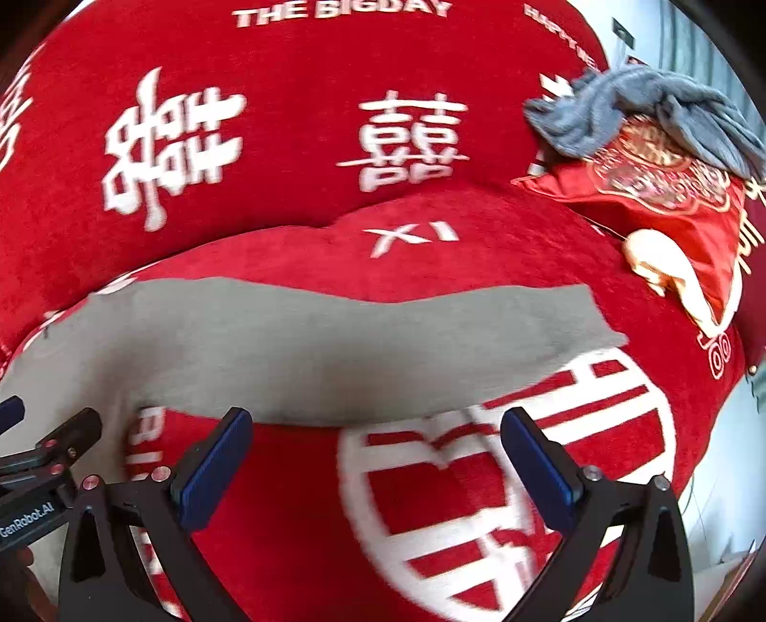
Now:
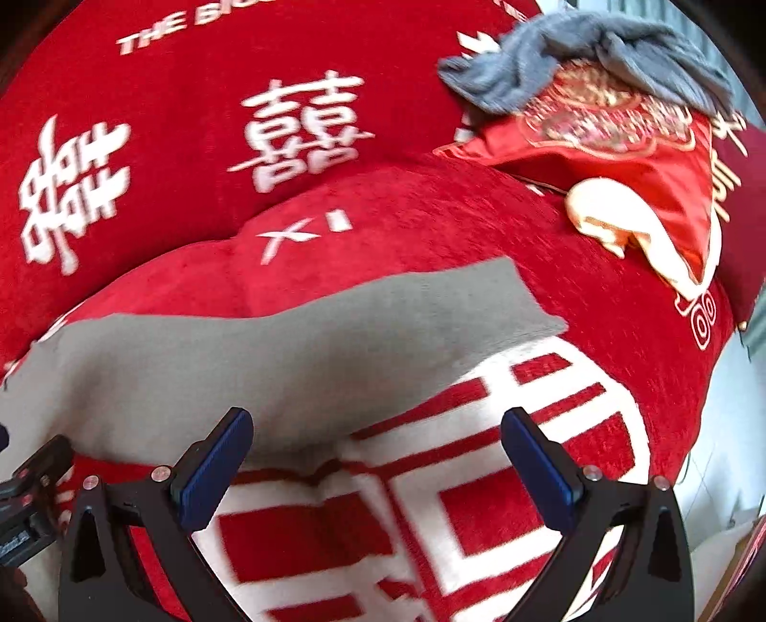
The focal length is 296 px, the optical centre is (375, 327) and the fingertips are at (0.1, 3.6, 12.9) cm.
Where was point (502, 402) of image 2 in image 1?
[583, 390]
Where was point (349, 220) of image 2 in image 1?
[454, 232]
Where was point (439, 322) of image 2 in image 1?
[544, 325]
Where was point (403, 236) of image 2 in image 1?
[504, 254]
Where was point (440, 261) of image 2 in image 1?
[535, 279]
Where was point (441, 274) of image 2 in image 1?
[540, 291]
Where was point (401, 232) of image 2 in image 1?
[502, 251]
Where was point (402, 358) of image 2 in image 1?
[518, 348]
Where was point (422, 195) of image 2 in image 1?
[511, 221]
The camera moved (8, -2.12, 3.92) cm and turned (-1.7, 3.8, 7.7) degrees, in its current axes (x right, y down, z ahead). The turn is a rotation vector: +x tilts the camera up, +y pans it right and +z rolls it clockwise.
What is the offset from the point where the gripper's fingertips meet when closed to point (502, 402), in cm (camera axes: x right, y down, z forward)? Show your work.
In image 1: (583, 390)
Lens distortion: too large to triangulate
Depth by eye ≈ 14.9 cm
Right of the camera ≈ 7.0 cm
Down from the camera ≈ 4.2 cm
From the fingertips = (right, down, depth) - fingertips = (7.0, 4.2, 14.9) - (0.1, 3.6, 12.9) = (6.9, 0.6, 2.0) cm
Between the fingers? no
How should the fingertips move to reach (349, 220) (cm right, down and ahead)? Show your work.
In image 1: (454, 232)
Lens distortion: too large to triangulate
Depth by eye ≈ 28.4 cm
Right of the camera ≈ -2.7 cm
Down from the camera ≈ -10.8 cm
From the fingertips = (right, down, depth) - fingertips = (-2.7, -10.8, 28.4) - (0.1, 3.6, 12.9) = (-2.8, -14.4, 15.5) cm
Between the fingers? no
